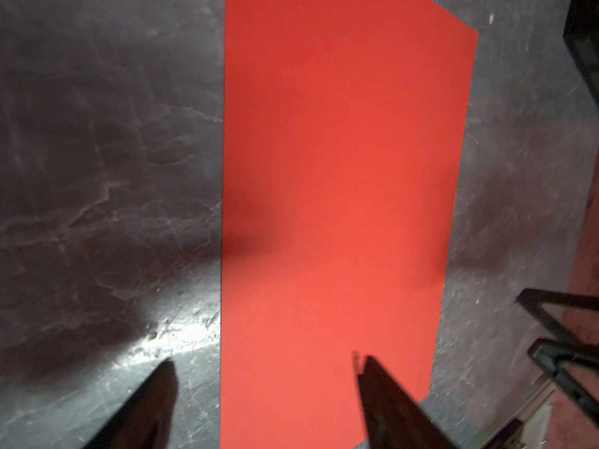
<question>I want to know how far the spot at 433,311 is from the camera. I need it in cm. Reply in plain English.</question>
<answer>The spot at 433,311 has a depth from the camera of 25.2 centimetres.</answer>
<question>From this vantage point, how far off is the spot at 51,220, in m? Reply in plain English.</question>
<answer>The spot at 51,220 lies at roughly 0.079 metres from the camera.</answer>
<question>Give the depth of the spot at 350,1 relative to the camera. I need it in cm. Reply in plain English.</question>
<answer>From the lens, the spot at 350,1 is about 14.4 centimetres away.</answer>
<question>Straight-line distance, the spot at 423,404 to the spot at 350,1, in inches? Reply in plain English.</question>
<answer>The spot at 423,404 and the spot at 350,1 are 12.3 inches apart.</answer>
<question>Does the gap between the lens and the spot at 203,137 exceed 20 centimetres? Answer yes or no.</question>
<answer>No</answer>
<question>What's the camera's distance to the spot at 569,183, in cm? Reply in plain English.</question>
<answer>Measured from the camera, the spot at 569,183 is 45.4 centimetres away.</answer>
